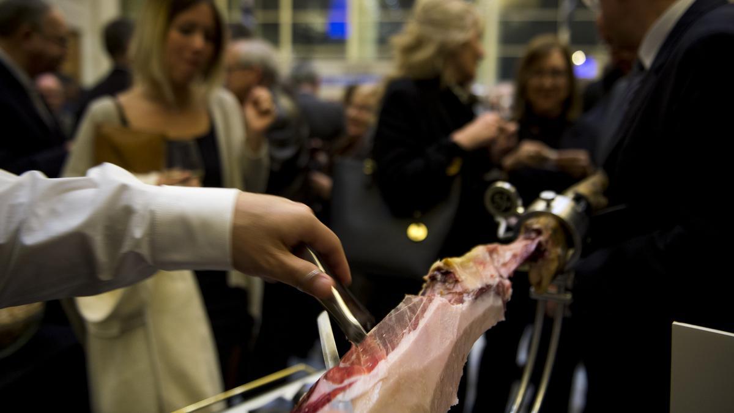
> width of the wine glass at (183,164)?
0.09 metres
